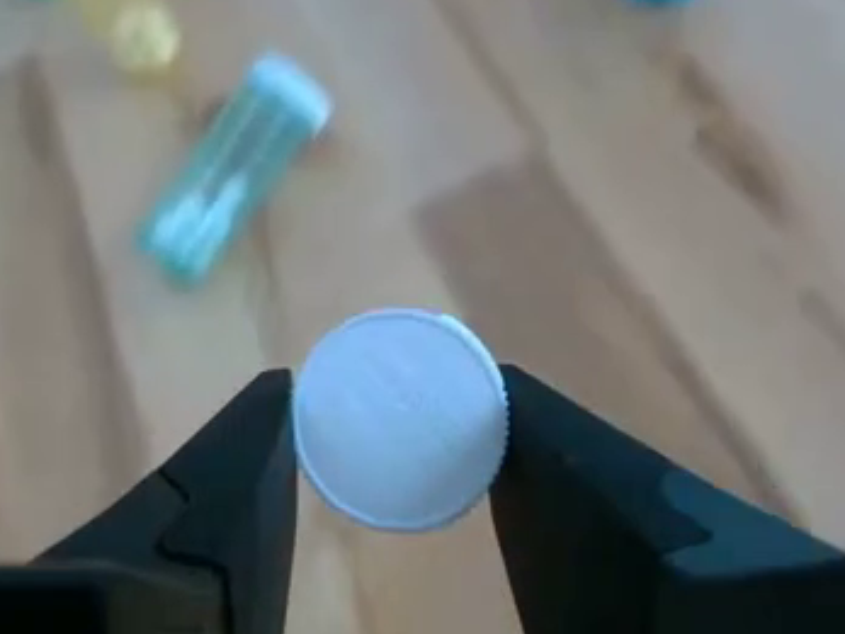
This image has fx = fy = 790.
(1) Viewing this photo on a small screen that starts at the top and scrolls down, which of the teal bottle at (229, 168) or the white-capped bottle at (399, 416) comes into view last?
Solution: the white-capped bottle
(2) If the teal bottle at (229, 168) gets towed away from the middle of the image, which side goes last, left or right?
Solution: right
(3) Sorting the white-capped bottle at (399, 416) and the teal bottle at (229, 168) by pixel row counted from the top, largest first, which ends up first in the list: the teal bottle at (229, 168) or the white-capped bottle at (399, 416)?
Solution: the white-capped bottle
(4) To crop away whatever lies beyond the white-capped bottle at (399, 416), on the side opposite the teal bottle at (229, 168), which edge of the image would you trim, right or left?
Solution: right
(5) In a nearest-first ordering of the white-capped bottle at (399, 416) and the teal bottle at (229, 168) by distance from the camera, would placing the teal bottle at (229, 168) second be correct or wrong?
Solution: correct
